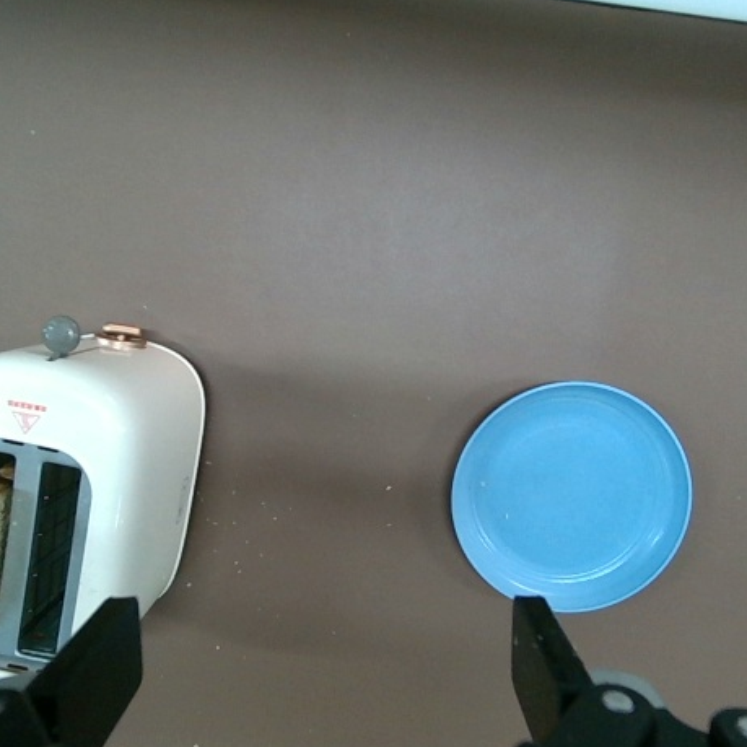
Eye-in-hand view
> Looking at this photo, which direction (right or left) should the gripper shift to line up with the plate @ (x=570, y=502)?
right
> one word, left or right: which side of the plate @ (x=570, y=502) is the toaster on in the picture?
left
